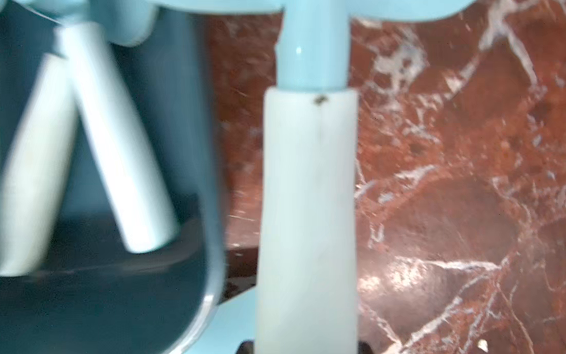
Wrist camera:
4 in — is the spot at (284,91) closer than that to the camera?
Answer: yes
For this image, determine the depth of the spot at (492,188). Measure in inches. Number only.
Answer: 7.2
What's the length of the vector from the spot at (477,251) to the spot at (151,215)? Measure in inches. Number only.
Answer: 6.9
